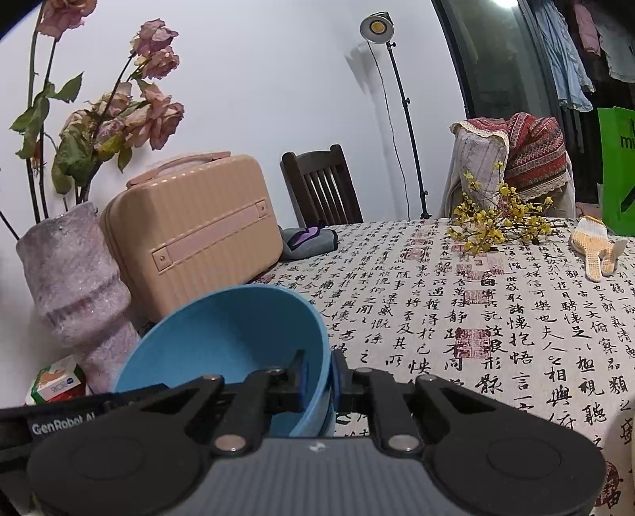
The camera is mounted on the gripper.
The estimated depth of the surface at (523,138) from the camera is 77.2 cm.
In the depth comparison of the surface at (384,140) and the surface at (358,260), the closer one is the surface at (358,260).
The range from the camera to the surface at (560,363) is 20.2 cm.
